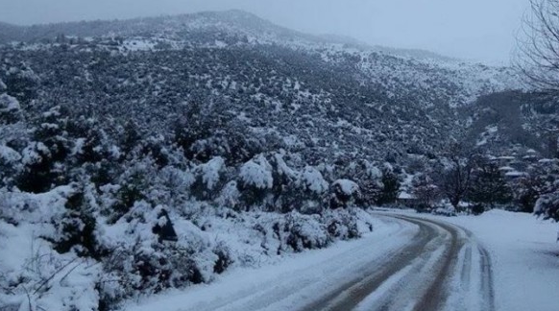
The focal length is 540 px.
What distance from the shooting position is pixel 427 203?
6626 cm

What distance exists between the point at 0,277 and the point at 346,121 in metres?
71.8

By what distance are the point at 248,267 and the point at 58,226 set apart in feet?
16.0

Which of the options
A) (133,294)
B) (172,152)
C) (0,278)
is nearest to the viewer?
(0,278)

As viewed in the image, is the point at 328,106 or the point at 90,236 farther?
the point at 328,106

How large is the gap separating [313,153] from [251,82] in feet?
142

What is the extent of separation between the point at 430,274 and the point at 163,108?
4156 cm

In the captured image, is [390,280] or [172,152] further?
[172,152]

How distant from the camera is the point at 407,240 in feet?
77.1

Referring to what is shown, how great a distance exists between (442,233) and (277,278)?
19.1 m

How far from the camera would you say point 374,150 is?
240ft

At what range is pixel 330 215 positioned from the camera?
21.8 meters

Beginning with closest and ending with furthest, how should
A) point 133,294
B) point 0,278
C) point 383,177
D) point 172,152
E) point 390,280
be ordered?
point 0,278, point 133,294, point 390,280, point 172,152, point 383,177

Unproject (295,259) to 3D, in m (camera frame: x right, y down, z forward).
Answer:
(0.44, 2.88, 15.05)

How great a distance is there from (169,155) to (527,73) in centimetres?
1440

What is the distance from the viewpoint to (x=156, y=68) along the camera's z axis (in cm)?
7255

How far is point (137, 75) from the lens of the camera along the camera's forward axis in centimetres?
6750

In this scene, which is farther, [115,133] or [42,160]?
[115,133]

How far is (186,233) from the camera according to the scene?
11.8 m

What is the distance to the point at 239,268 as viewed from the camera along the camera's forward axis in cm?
1270

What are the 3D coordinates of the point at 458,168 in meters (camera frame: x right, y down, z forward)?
(20.15, 1.46, 62.06)

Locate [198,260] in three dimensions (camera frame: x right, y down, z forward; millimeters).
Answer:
(-1641, 2125, 10932)

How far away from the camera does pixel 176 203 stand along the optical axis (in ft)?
51.4
